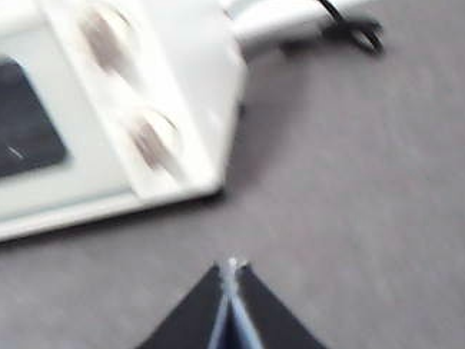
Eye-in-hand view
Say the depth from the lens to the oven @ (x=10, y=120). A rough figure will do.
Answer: Approx. 455 millimetres.
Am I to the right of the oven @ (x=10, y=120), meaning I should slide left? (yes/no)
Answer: Yes.
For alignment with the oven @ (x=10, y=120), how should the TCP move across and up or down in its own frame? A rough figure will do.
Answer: Left by 157 millimetres, down by 70 millimetres.
